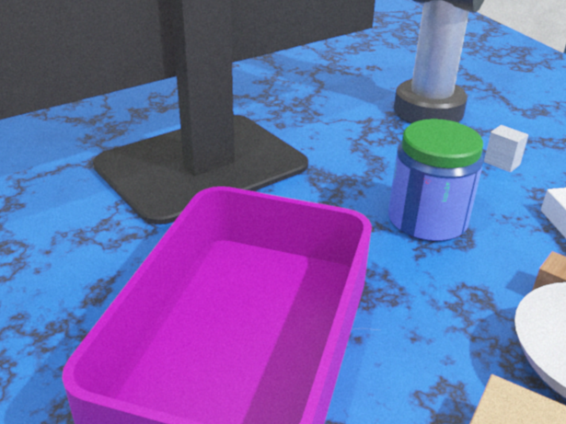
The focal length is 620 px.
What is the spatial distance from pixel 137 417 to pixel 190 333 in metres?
0.14

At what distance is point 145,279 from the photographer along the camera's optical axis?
0.49m

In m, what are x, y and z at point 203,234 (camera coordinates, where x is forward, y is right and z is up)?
(0.598, -0.077, -0.022)

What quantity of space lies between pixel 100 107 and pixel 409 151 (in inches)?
18.80

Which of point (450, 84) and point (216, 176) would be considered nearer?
point (216, 176)

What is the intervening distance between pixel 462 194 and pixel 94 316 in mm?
358

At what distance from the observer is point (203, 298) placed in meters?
0.55

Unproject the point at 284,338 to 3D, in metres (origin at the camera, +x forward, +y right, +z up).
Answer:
(0.510, 0.002, -0.105)

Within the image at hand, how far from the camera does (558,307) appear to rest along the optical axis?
1.704ft

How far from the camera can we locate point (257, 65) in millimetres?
1009

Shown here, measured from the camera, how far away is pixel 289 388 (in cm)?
46.8

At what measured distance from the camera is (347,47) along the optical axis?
1.09 m

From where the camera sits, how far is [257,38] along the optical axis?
698 millimetres

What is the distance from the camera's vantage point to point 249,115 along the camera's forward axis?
85.8 centimetres

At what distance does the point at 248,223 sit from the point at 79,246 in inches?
6.66

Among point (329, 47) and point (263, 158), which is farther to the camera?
point (329, 47)
